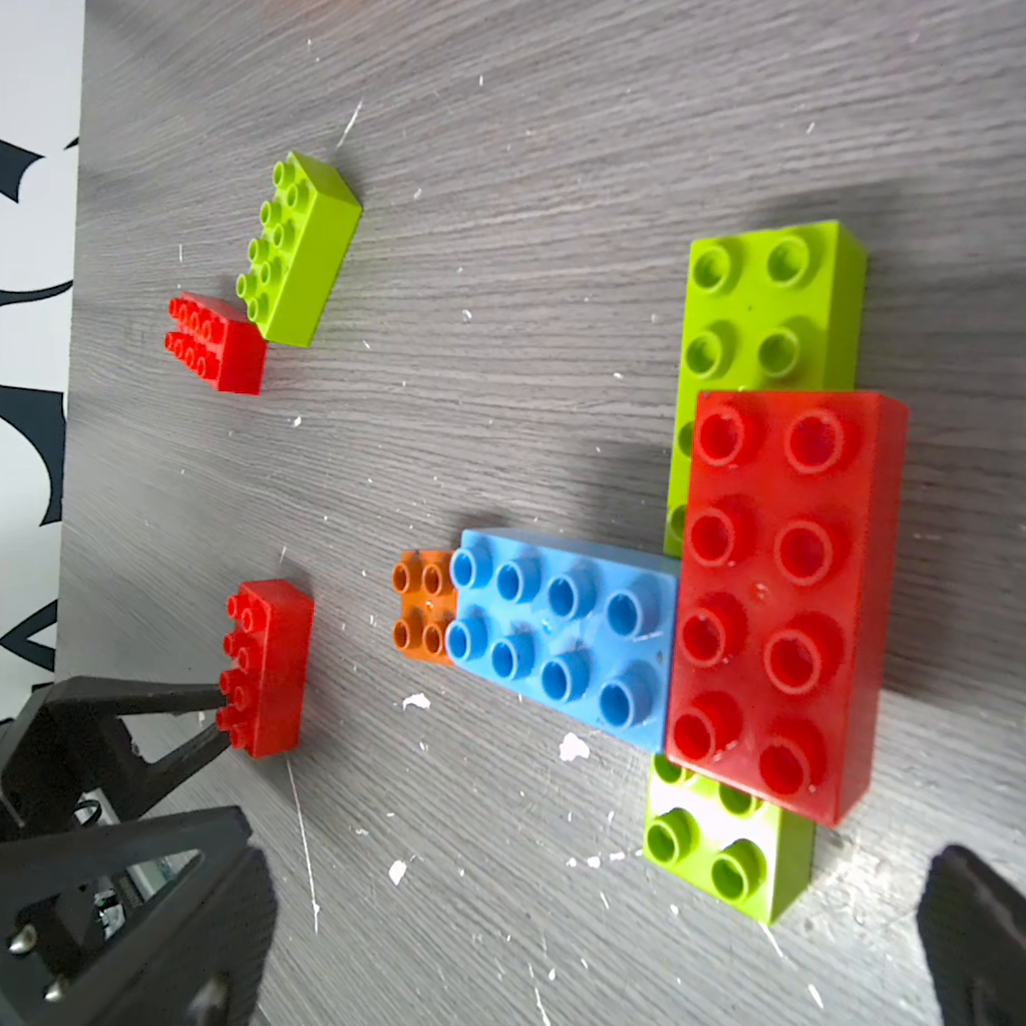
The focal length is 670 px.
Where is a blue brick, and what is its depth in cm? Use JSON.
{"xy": [566, 645], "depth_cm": 14.5}
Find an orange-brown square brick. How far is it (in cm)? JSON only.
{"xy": [425, 620], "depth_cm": 20.6}
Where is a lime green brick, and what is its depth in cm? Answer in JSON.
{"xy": [776, 304], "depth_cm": 13.1}
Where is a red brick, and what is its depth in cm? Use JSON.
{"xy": [786, 595], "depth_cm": 11.2}
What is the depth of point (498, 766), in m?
0.216
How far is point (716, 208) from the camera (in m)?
0.165
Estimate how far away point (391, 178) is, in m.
0.260
